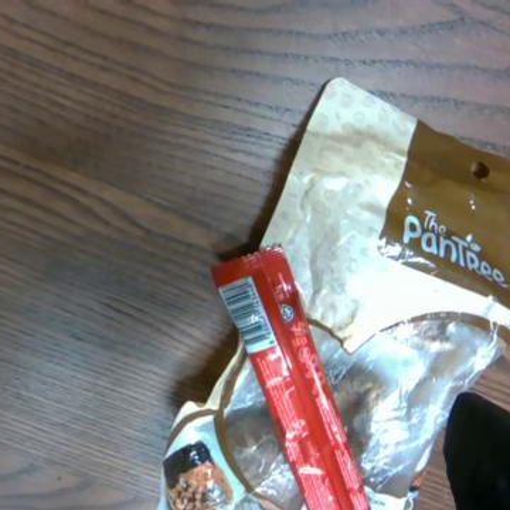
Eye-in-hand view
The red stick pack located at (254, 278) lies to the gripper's right.
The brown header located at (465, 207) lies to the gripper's right.
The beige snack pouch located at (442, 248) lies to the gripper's right.
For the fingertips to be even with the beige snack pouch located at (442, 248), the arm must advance 10 centimeters.
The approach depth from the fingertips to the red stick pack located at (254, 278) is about 11 centimeters.
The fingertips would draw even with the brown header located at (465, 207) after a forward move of 11 centimeters.
